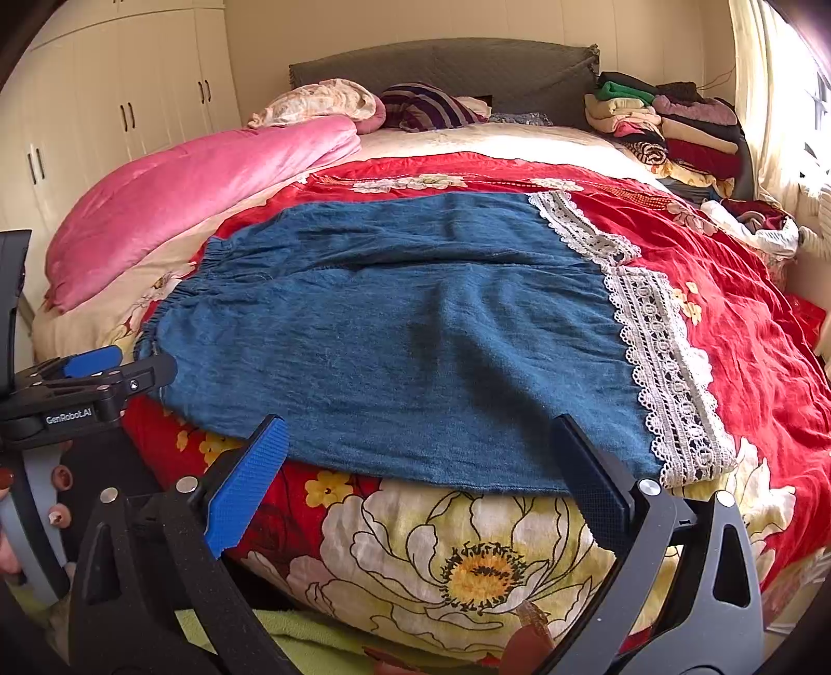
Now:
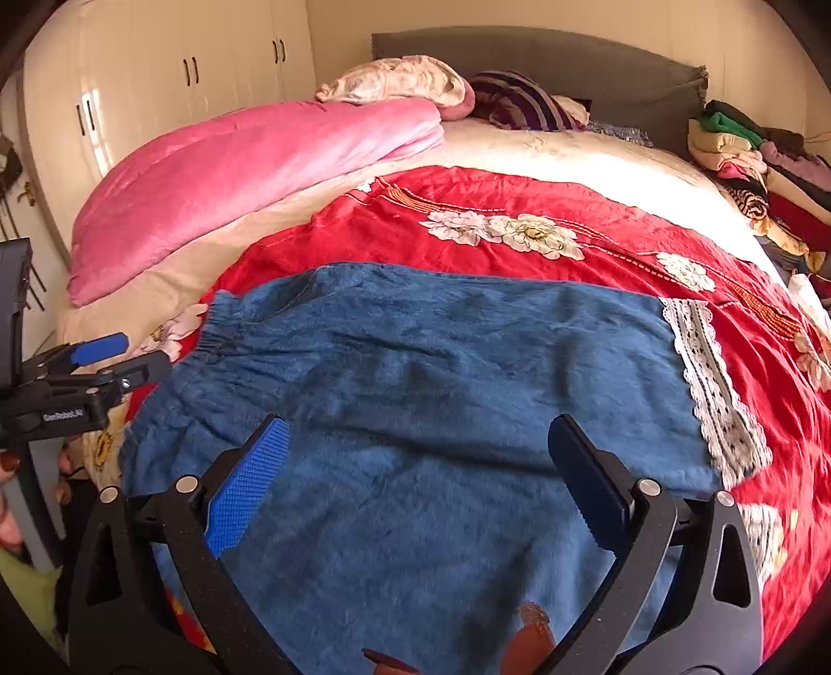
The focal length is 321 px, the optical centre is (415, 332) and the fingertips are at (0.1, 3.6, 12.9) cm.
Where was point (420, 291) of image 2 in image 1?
[351, 209]
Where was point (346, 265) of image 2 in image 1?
[301, 204]
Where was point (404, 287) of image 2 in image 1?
[341, 209]
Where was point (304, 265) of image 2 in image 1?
[269, 216]
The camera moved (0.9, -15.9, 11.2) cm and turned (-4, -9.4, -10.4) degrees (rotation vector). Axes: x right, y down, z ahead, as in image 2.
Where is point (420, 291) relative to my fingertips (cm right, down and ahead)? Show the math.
Same point in image 1: (351, 209)
Lens distortion: too large to triangulate
Depth: about 27.4 cm
Right of the camera = (x - centre x) * depth / focal length = (420 - 415) * 27.4 / 321 = 0.4 cm
Down from the camera = (y - centre y) * depth / focal length = (291 - 332) * 27.4 / 321 = -3.5 cm
Offset = (right, down, depth) - fingertips = (0.4, -3.5, 27.4) - (0.1, 3.6, 12.9) = (0.3, -7.1, 14.5) cm
Between the fingers? no
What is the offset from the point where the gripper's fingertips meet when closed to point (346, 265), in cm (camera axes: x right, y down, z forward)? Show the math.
Same point in image 1: (301, 204)
Lens distortion: too large to triangulate
Depth: about 28.3 cm
Right of the camera: about -6.2 cm
Down from the camera: about -6.1 cm
Offset = (right, down, depth) - fingertips = (-6.2, -6.1, 28.3) - (0.1, 3.6, 12.9) = (-6.3, -9.7, 15.4) cm
Between the fingers? no
